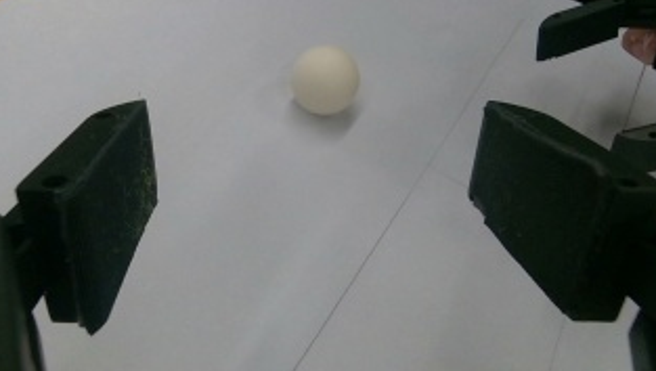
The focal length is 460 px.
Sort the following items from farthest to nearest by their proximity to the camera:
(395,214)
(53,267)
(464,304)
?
(395,214), (464,304), (53,267)

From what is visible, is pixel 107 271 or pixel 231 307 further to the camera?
pixel 231 307

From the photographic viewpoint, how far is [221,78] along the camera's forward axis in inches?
11.06

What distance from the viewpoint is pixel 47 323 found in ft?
0.592

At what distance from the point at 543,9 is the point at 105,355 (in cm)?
40.7

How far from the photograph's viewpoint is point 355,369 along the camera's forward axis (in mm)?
197

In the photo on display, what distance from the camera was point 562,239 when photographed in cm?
8.8

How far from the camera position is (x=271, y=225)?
8.99 inches

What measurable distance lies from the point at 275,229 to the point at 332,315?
0.164 ft

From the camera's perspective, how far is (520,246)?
0.100 metres

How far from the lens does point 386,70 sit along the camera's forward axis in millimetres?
314

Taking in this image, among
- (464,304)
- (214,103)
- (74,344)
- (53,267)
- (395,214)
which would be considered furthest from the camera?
(214,103)

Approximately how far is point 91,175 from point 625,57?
41.4cm

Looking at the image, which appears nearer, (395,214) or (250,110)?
(395,214)

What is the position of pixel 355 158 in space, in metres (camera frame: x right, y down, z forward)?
(0.015, -0.016, 0.264)

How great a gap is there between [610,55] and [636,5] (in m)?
0.143

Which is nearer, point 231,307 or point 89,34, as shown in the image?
point 231,307

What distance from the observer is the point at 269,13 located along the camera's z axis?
0.328 m

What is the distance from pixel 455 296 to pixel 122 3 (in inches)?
11.36

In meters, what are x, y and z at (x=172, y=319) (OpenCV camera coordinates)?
(-0.067, 0.058, 0.193)

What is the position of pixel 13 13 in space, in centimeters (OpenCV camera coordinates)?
(-21.2, -11.6, 28.0)

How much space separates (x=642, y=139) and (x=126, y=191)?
19.4 cm

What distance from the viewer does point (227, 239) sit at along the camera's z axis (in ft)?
0.718
